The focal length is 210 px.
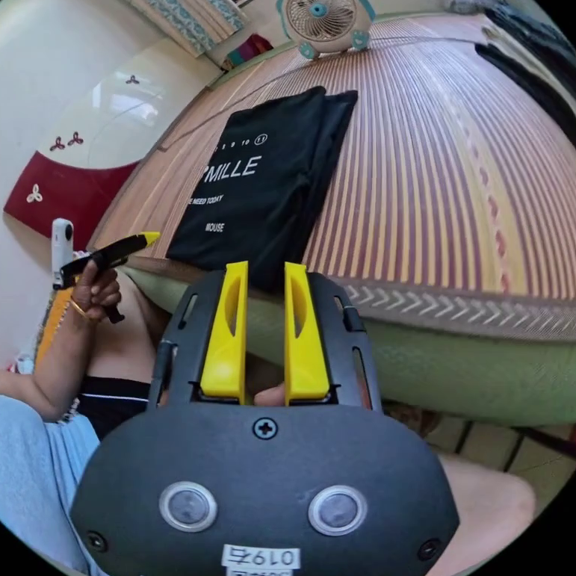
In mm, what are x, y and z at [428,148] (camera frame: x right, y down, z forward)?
(185, -169, 195)

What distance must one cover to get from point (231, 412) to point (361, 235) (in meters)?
0.211

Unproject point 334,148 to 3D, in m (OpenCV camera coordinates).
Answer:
(0.075, -0.206, 0.267)

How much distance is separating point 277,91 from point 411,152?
54.2 cm

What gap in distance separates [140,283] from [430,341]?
671 mm

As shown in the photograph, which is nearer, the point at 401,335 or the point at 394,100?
the point at 401,335

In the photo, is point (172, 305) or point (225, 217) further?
point (172, 305)

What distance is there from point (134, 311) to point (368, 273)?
23.60 inches

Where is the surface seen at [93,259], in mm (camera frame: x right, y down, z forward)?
(-324, -39, 250)

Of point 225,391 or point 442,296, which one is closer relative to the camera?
point 225,391

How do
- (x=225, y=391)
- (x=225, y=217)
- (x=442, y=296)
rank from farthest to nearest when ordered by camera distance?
(x=225, y=217) > (x=442, y=296) > (x=225, y=391)

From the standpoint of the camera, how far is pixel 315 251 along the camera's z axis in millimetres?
242

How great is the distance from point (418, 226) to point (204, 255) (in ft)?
1.015

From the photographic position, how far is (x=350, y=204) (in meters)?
0.235

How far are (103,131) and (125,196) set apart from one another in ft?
1.587

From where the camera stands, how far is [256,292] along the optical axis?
0.884 feet

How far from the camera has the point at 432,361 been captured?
6.23 inches

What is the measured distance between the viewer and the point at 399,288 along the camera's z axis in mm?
178

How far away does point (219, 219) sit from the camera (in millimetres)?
332

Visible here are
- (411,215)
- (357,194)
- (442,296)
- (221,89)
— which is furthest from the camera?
(221,89)

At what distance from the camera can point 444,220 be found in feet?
0.553

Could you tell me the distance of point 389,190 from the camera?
212 mm

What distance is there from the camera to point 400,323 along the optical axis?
0.169 metres
